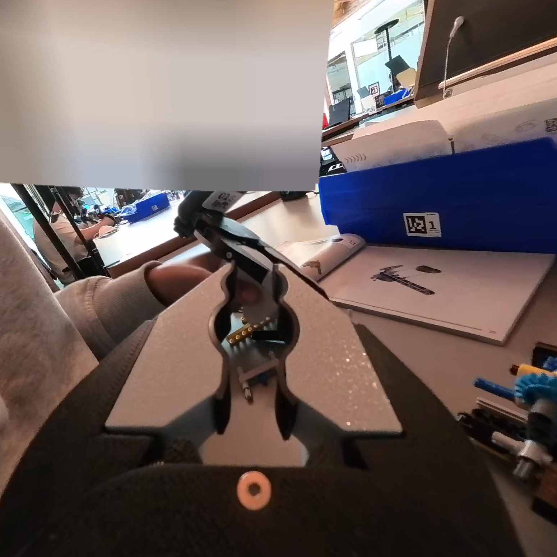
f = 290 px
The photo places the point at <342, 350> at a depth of 3.3 in.
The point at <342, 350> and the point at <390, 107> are 201.2 in apart.
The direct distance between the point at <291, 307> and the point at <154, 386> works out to 2.0 in.
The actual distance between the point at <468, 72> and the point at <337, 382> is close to 20.1 in.
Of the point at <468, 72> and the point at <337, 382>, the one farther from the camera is the point at <468, 72>.
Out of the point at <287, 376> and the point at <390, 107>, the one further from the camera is the point at <390, 107>.
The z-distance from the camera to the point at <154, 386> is 2.7 in.
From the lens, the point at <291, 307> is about 4.0 in away.
